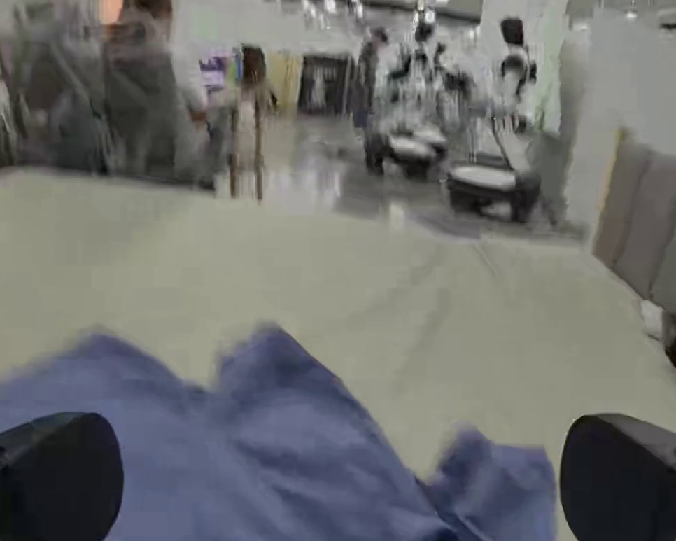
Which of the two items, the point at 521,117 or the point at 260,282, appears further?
the point at 521,117

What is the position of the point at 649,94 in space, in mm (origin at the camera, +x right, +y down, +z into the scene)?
(2405, -1277, 2230)

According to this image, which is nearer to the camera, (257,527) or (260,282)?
(257,527)

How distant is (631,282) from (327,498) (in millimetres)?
906

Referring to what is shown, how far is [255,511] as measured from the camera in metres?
0.311

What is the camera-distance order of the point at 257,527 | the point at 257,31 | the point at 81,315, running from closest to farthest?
the point at 257,527 < the point at 81,315 < the point at 257,31

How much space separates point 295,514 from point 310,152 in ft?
14.713

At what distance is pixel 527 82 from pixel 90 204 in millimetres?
2881

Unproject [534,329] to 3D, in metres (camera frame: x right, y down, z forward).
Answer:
(0.348, 0.112, 0.653)

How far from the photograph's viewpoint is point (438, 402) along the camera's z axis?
48.0cm

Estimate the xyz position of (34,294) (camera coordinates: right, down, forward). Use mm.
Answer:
(-504, 55, 543)

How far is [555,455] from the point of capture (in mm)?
400

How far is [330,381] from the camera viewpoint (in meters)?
0.468

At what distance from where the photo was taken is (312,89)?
6.800 metres

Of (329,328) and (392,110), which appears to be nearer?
(329,328)

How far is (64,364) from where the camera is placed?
42.8cm

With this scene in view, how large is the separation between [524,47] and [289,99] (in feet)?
17.167

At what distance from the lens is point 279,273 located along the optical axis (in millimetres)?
736

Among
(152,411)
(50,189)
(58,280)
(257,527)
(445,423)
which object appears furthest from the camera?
(50,189)

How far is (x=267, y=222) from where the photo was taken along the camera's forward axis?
0.963 meters

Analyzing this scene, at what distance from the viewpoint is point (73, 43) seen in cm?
107.4

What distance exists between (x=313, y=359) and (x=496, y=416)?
0.245 meters

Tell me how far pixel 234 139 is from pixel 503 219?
208.4cm
